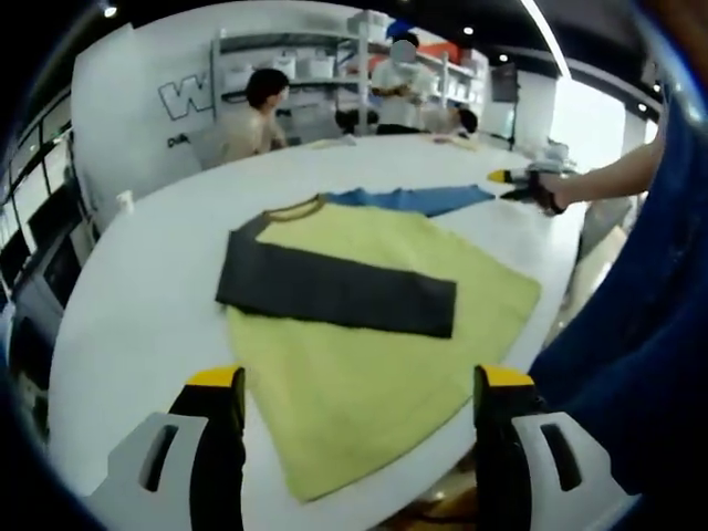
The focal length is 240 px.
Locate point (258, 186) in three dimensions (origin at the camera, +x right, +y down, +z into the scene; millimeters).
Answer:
(-283, -225, 589)

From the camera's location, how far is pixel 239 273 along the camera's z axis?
289 millimetres

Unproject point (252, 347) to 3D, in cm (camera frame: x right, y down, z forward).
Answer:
(-10.9, 8.2, 21.2)

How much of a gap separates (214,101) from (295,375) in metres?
2.781

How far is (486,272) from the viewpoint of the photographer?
0.304 meters

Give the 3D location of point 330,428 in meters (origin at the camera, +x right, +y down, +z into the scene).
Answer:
(-0.024, 0.130, 0.156)

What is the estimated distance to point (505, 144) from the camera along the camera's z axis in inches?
62.13

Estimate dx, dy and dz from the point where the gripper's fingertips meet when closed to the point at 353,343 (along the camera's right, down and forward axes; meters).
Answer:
(-0.004, 0.025, 0.099)

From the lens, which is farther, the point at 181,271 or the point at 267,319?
the point at 181,271

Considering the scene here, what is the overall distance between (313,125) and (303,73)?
30.80 inches

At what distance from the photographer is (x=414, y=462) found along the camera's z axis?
0.435ft

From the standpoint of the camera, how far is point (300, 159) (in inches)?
31.97

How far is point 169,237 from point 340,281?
421 millimetres

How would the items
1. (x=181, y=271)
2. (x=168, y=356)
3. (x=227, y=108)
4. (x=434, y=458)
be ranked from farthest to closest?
(x=227, y=108) → (x=181, y=271) → (x=168, y=356) → (x=434, y=458)

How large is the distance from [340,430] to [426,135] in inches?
68.65

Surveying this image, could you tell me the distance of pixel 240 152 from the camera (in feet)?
3.926

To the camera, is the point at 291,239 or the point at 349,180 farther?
the point at 349,180

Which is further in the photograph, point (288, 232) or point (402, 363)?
point (288, 232)

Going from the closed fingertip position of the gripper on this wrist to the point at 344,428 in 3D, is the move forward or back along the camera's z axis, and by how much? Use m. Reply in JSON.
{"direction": "forward", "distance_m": 0.033}

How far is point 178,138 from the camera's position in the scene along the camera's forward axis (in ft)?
5.390

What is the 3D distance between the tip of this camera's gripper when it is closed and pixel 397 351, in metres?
0.104

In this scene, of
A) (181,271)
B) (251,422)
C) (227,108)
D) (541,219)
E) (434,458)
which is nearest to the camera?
(434,458)

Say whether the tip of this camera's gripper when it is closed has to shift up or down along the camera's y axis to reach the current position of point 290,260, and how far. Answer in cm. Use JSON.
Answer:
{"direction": "up", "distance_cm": 6.0}

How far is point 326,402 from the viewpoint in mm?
175

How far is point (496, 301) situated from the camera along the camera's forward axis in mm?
261

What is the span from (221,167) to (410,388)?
1.087 meters

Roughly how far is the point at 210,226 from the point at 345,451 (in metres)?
0.469
